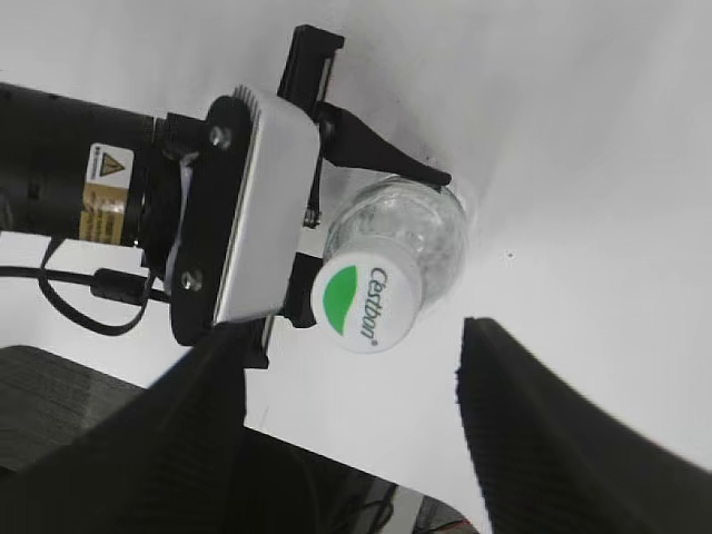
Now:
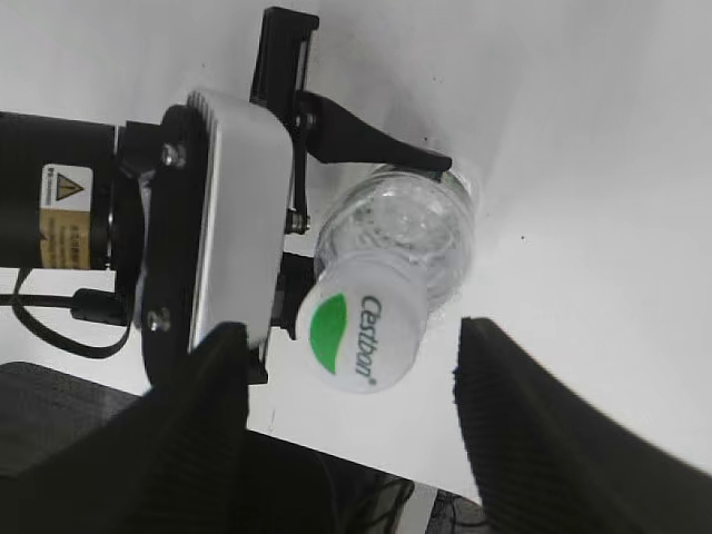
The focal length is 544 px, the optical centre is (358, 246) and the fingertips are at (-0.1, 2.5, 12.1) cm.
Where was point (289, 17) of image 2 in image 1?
[319, 35]
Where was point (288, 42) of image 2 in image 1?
[316, 57]
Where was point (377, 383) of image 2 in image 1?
[378, 344]
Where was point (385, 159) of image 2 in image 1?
[391, 169]
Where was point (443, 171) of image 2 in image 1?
[442, 186]
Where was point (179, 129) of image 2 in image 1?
[227, 116]
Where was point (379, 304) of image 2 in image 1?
[385, 275]
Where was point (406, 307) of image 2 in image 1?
[408, 279]
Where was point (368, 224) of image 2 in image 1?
[373, 222]
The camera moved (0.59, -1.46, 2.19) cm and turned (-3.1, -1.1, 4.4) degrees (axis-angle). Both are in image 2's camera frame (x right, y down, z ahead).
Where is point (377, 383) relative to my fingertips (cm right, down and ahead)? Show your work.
Same point in image 1: (378, 344)
Lens distortion: small
Without the rotation = (378, 344) rotated by (3.1, 1.1, -4.4) degrees = (395, 312)
Shift in y = 312 - 383 = -71 px
Pixels from centre = 312 - 246 = 66 px
Depth = (focal length * move down - pixels from centre * move ahead) / shift = (544 * (-1.46) - 66 * 2.19) / (-71) = (-794.24 - 144.54) / (-71) = -938.78 / (-71) = 13.2 cm
Right of the camera = (x - centre x) * depth / focal length = (377 - 358) * 13.2 / 544 = 0.5 cm
Down from the camera = (y - centre y) * depth / focal length = (383 - 246) * 13.2 / 544 = 3.3 cm
Offset = (right, down, depth) - fingertips = (0.5, 3.3, 13.2) - (-0.1, 2.5, 12.1) = (0.6, 0.8, 1.1) cm
Between the fingers? maybe
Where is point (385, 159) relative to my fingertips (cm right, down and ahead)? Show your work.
Same point in image 1: (391, 169)
Lens distortion: small
Without the rotation = (391, 169) rotated by (3.1, 1.1, -4.4) degrees = (395, 136)
Shift in y = 136 - 159 = -23 px
Pixels from centre = 136 - 246 = -110 px
Depth = (focal length * move down - pixels from centre * move ahead) / shift = (544 * (-1.46) - (-110) * 2.19) / (-23) = (-794.24 - (-240.9)) / (-23) = -553.34 / (-23) = 24.1 cm
Right of the camera = (x - centre x) * depth / focal length = (385 - 358) * 24.1 / 544 = 1.2 cm
Down from the camera = (y - centre y) * depth / focal length = (159 - 246) * 24.1 / 544 = -3.9 cm
Offset = (right, down, depth) - fingertips = (1.2, -3.9, 24.1) - (-0.1, 2.5, 12.1) = (1.3, -6.4, 12.0) cm
Between the fingers? no
